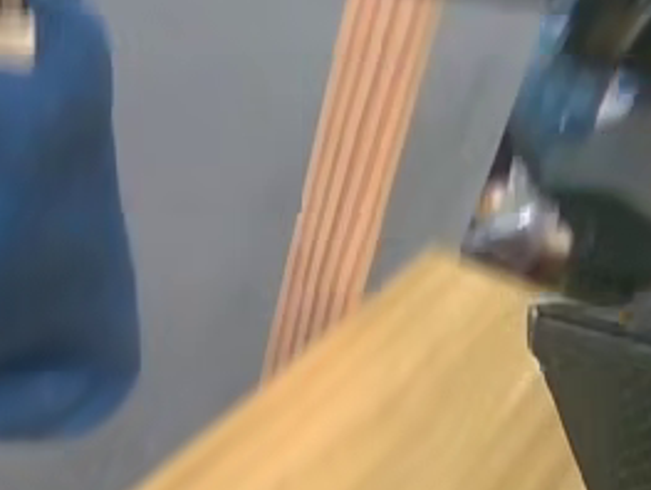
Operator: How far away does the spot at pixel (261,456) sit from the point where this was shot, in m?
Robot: 0.470 m
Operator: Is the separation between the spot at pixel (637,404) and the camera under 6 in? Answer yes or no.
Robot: Yes
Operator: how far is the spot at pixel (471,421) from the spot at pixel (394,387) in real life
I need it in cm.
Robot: 4.5 cm
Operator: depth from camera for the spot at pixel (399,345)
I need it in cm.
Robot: 59.2 cm
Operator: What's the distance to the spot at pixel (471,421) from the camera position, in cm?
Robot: 54.0 cm
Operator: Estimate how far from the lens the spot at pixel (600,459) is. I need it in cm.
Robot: 10.2 cm
